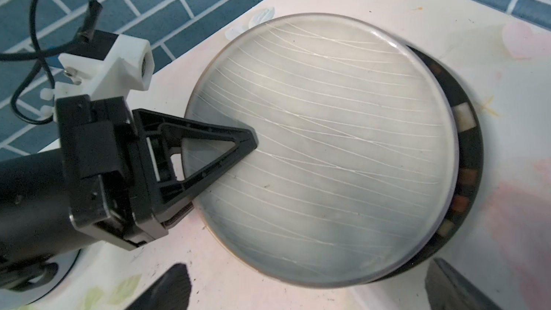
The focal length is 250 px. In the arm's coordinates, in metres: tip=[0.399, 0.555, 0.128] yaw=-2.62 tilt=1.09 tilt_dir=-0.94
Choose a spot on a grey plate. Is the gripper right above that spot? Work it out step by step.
Grey plate: pixel (326, 149)
Where the gripper would land: (327, 290)
Gap right in the image ≈ 0.007 m
Gap up in the image ≈ 0.092 m
Image right, in the arm's axes = (cos(yaw), sin(yaw)) = (cos(-2.62), sin(-2.62)) = (-0.867, -0.498)
Image up, in the arm's axes = (-sin(yaw), cos(yaw)) = (0.498, -0.867)
Move = gap right × image right + gap up × image up = 0.007 × (-0.867, -0.498) + 0.092 × (0.498, -0.867) = (0.040, -0.083) m
Goal = tip + move = (0.399, 0.555) + (0.040, -0.083) = (0.439, 0.472) m
Length of the move = √(0.040² + (-0.083)²) = 0.092 m
Lined up (within 0.02 m)? 0.092 ≥ 0.02, so no
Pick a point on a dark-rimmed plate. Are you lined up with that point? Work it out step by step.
Dark-rimmed plate: pixel (468, 136)
Where the gripper would land: (327, 290)
Gap right in the image ≈ 0.116 m
Gap up in the image ≈ 0.094 m
Image right, in the arm's axes = (cos(yaw), sin(yaw)) = (cos(-2.62), sin(-2.62)) = (-0.867, -0.498)
Image up, in the arm's axes = (-sin(yaw), cos(yaw)) = (0.498, -0.867)
Move = gap right × image right + gap up × image up = 0.116 × (-0.867, -0.498) + 0.094 × (0.498, -0.867) = (-0.054, -0.139) m
Goal = tip + move = (0.399, 0.555) + (-0.054, -0.139) = (0.345, 0.416) m
Length of the move = √((-0.054)² + (-0.139)²) = 0.149 m
Lined up (within 0.02 m)? 0.149 ≥ 0.02, so no
